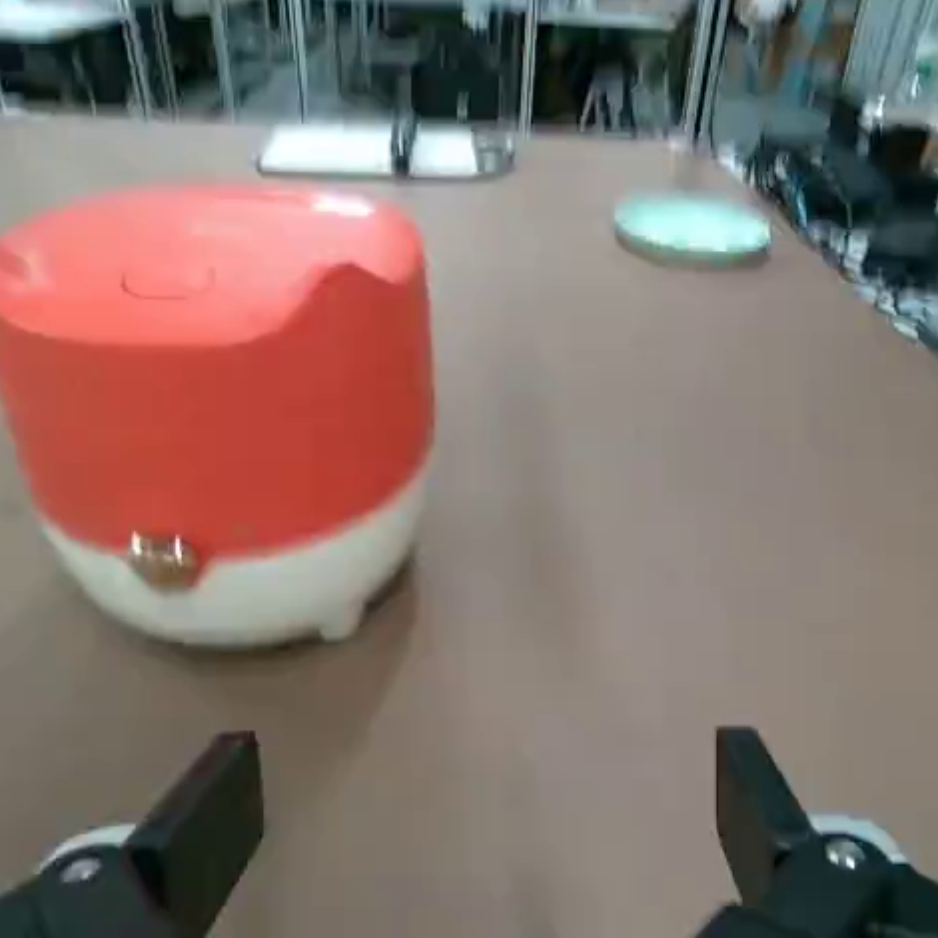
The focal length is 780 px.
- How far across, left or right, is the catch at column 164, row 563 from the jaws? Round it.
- left: 14 centimetres
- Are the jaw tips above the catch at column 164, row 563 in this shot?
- no
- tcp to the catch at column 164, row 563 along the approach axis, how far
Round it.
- 14 centimetres
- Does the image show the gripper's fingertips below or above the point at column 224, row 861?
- above
